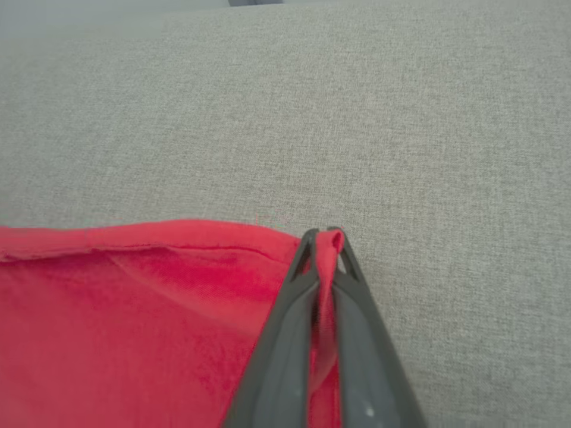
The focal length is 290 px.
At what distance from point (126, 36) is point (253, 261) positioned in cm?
29.3

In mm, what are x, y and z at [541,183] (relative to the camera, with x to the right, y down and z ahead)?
(142, -17, 147)

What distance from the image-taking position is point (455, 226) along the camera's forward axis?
0.489 ft

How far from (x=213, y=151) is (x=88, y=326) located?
0.422 feet

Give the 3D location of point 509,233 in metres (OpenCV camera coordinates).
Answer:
(0.116, 0.010, 0.141)

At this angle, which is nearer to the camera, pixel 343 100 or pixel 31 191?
pixel 343 100

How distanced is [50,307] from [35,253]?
37mm

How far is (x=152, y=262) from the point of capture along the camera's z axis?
17.8cm

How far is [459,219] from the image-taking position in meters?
0.150

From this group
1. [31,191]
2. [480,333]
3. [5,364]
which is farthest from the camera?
[31,191]

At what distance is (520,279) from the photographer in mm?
132

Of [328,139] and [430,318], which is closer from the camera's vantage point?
[430,318]

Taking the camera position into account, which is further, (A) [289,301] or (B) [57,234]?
(B) [57,234]

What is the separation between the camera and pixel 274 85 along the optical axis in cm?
22.1

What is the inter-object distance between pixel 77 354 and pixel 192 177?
0.396ft

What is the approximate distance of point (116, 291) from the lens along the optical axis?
0.180 m

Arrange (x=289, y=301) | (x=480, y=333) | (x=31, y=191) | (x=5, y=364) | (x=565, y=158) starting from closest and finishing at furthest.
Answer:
1. (x=289, y=301)
2. (x=480, y=333)
3. (x=565, y=158)
4. (x=5, y=364)
5. (x=31, y=191)

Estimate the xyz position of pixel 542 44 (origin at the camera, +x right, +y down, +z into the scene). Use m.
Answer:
(0.186, -0.124, 0.189)

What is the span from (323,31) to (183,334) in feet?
0.814

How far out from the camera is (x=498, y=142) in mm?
163

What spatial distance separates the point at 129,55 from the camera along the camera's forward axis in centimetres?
28.5

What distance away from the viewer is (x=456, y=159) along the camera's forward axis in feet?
0.538

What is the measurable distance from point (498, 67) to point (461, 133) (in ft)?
0.220
